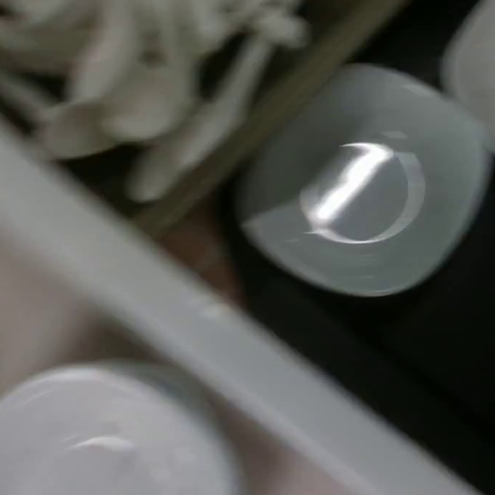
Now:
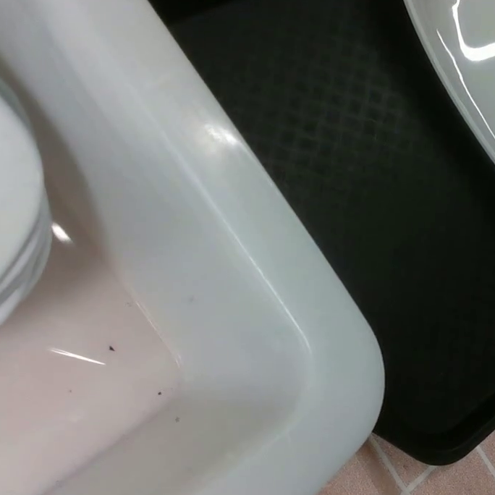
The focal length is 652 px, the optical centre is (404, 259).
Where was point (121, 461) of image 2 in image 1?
out of view
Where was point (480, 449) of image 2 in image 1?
out of view
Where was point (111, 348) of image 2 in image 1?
out of view
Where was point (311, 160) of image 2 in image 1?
[422, 287]
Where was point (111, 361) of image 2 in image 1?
out of view
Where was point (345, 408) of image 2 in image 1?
out of view
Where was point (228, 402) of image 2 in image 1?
out of view
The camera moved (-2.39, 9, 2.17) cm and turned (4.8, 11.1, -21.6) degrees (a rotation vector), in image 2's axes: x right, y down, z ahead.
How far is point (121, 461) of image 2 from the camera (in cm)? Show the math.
Same point in image 1: out of view, so can't triangulate
Estimated depth ≈ 27.3 cm
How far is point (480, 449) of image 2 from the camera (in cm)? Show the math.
Same point in image 1: out of view, so can't triangulate
Estimated depth ≈ 35.4 cm
